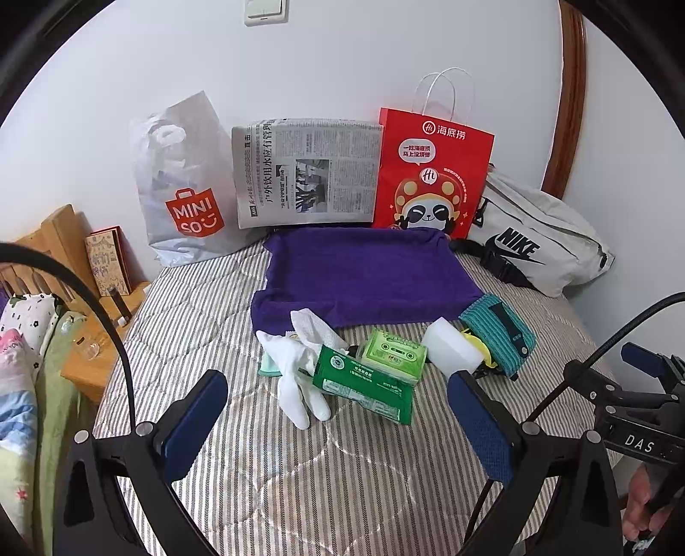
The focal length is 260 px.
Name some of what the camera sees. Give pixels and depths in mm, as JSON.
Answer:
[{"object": "purple towel", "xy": [364, 274], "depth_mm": 456}, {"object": "white gloves", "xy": [299, 367], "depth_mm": 260}, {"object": "bed", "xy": [342, 462], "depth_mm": 233}]

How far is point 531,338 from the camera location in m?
0.315

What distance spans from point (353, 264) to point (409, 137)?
0.869 ft

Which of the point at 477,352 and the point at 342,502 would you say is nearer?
the point at 342,502

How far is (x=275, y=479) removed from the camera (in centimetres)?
21.4

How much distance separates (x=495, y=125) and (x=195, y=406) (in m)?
0.733

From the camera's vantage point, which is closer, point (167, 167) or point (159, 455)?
point (159, 455)

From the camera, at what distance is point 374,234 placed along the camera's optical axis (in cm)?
51.1

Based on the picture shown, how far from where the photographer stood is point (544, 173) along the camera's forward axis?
544 mm

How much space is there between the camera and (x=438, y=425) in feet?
0.866

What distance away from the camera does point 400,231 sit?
1.688ft

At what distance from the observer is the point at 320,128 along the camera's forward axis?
0.392m

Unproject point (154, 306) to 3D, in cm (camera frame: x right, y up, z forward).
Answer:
(-31.7, -1.7, 37.5)

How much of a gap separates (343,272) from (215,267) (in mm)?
239

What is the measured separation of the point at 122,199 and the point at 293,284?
56.9cm

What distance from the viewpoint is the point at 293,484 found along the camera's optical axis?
212 millimetres

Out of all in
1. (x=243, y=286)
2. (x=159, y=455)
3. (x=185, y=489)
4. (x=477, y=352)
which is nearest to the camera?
(x=159, y=455)

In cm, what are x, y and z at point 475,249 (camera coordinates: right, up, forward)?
(31.1, 10.6, 53.1)
